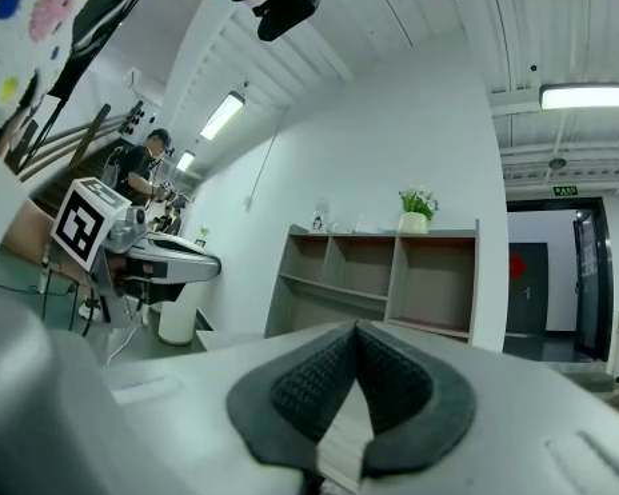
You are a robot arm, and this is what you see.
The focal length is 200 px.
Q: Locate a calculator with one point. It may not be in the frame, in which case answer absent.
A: absent
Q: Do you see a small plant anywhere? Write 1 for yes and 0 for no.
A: 1
